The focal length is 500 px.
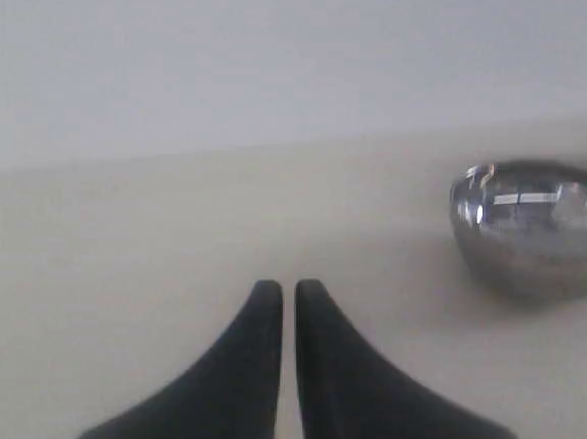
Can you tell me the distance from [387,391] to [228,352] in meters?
0.027

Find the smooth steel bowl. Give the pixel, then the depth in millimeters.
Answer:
(537, 229), 451 millimeters

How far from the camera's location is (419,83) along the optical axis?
0.650m

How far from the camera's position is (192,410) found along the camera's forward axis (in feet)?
0.206

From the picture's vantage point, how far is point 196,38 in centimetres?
60.9

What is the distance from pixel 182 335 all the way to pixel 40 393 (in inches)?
4.14

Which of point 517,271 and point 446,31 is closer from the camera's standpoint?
point 517,271

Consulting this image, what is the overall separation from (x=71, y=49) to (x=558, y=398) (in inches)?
24.25

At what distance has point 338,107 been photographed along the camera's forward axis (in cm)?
66.7

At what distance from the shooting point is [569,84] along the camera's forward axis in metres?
0.655

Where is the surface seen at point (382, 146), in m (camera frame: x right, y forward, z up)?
(0.120, 0.674, 0.098)

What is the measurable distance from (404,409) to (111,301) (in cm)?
42.7

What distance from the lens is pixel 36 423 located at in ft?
1.143

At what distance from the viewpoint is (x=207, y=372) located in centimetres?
7.5

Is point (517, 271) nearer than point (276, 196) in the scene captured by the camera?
Yes

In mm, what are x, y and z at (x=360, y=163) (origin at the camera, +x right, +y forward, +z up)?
(85, 638, 72)

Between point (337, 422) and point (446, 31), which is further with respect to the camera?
point (446, 31)

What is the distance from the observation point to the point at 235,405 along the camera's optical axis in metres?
0.064
